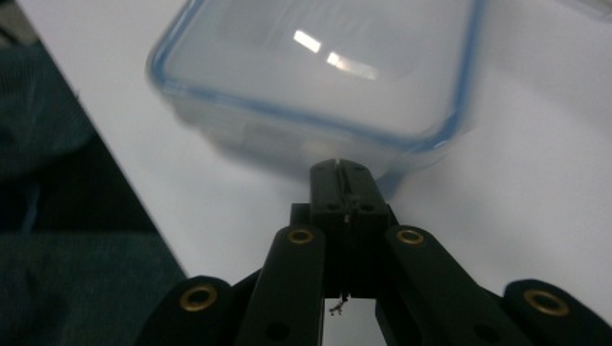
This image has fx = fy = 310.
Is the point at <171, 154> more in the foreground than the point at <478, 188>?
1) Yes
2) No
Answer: 2
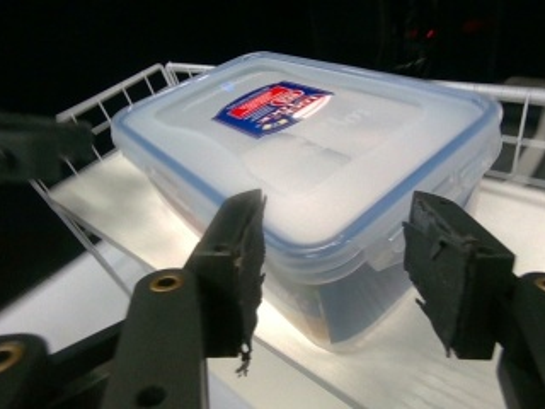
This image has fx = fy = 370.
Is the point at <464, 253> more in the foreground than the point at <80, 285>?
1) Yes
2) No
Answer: 1
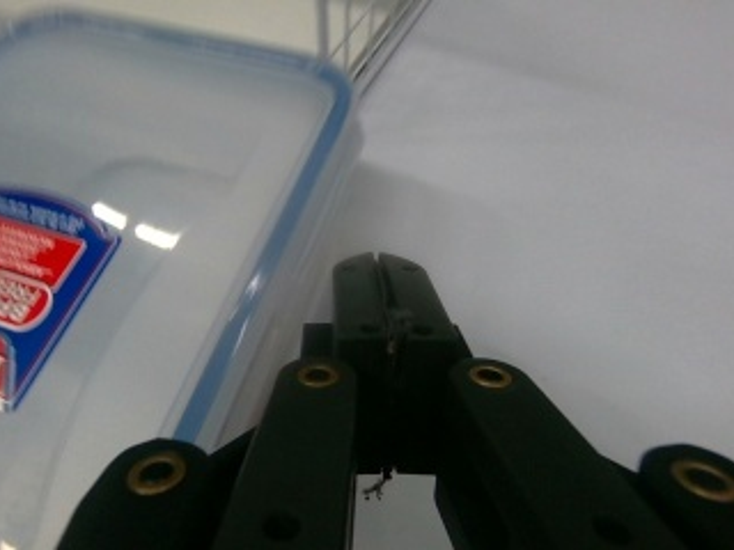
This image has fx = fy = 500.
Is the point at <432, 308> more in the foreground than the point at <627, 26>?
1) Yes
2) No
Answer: 1
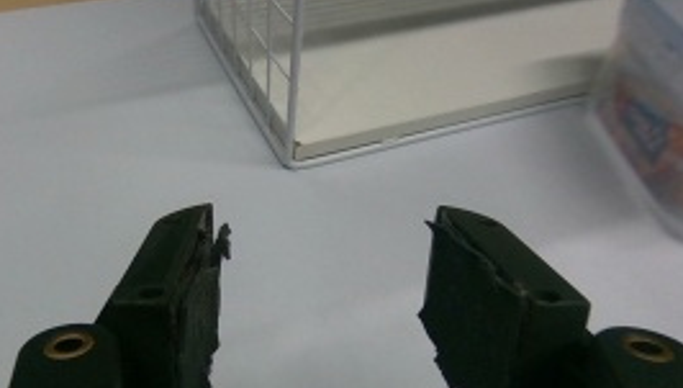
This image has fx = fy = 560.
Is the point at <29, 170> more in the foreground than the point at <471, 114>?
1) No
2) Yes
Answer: 2
